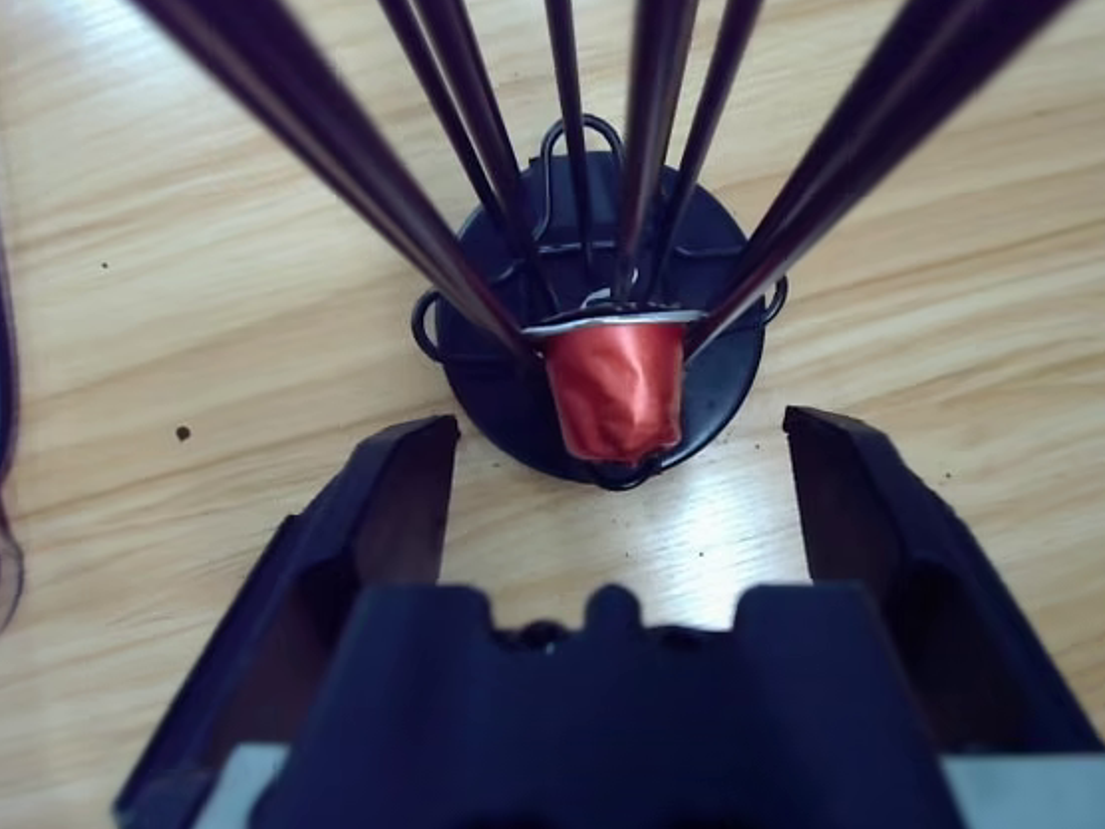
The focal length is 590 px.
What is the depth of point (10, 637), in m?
0.200
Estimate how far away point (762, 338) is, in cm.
19.9
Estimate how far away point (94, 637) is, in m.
0.201
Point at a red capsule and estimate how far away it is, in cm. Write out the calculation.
Pixel: (619, 386)
Edges: (613, 315), (613, 464)
Size in the image = 464 - 315 = 149 px
True size ~ 2.7 cm
Depth = focal length * true size / size in the image = 590 * 2.7 / 149 = 10.7 cm
